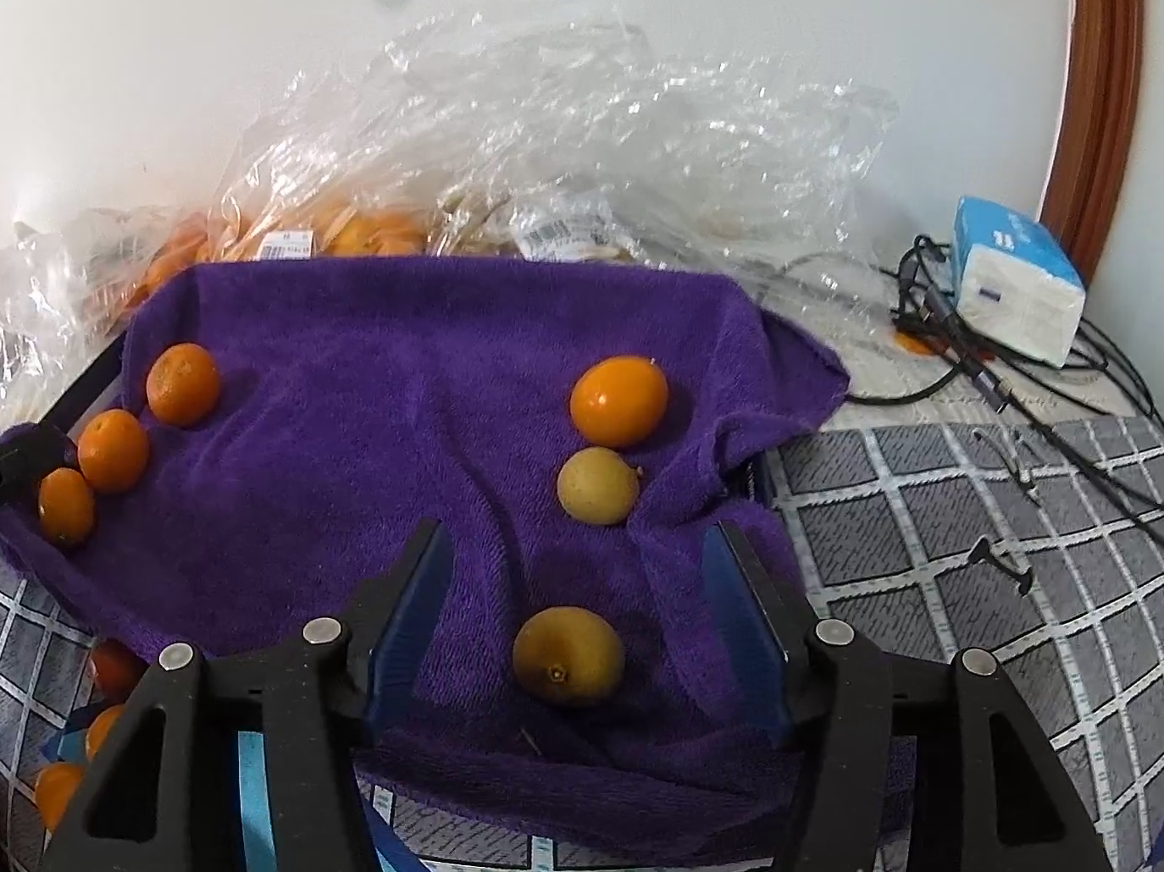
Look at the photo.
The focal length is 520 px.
Q: If the arm must grab whichever item is horizontally nearer the left edge of the image, which does it take, the yellow-orange fruit located at 568,655 or the blue-and-white tissue pack?
A: The yellow-orange fruit.
Q: Which way should the camera pan to push the purple towel located at 400,394 further from the centre of the view, right or left?
A: Right.
Q: In a swap of the blue-and-white tissue pack and the yellow fruit located at 599,484, is the blue-and-white tissue pack's trip across the image toward the right or left?
A: Left.
